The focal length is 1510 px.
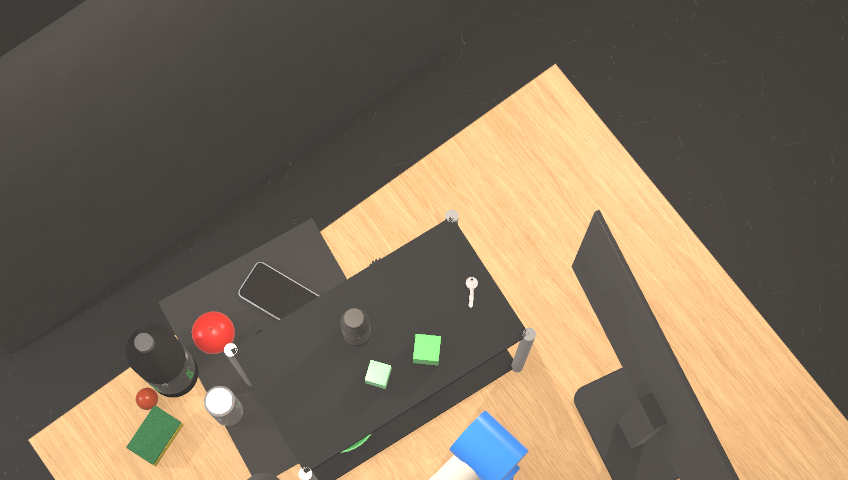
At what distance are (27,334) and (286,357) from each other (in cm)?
112.2

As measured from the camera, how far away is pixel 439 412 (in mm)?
2699

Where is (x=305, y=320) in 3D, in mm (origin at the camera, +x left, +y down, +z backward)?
(191, 130, -2434)

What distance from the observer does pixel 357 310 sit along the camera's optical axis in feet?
7.59

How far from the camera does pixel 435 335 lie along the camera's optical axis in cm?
242.9

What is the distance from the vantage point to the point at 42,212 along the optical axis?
280.8cm

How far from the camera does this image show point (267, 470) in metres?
2.68

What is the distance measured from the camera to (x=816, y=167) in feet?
11.46

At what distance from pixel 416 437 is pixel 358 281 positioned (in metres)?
0.39

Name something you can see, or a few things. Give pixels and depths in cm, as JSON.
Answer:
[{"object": "cube", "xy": [426, 349], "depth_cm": 238.2}, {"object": "phone", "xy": [274, 291], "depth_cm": 275.5}]

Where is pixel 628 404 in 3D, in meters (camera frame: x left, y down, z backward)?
(-0.367, 0.295, -2.706)

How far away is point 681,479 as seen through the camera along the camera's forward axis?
252.6 centimetres

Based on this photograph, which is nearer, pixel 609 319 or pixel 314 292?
pixel 609 319

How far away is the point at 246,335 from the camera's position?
272.4 centimetres

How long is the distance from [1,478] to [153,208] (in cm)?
70.3

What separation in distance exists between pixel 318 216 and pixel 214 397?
3.103 feet

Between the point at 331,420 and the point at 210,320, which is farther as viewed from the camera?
the point at 210,320

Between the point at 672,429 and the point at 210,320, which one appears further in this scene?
the point at 210,320
